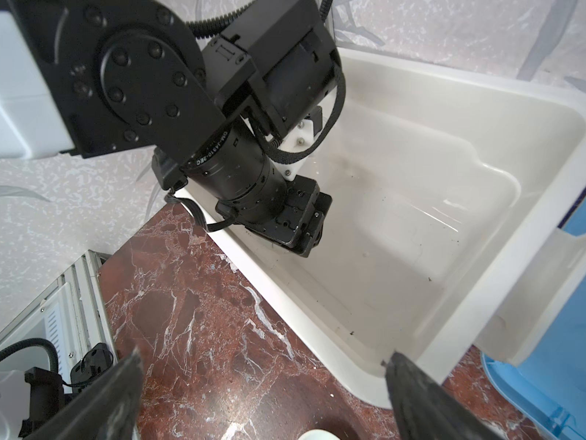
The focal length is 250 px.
Compute the depth of the point at column 519, row 325 in camera coordinates. [centimetres] Tell me briefly. Its depth is about 16.3 centimeters.
What distance is the point at column 188, row 297 from the camera at in centimetres? Tell me briefly. I'd say 39.1 centimeters.
From this vantage point, how far off is the point at column 309, row 191 in centimetres? Tell me briefly. 24.3 centimeters or so.
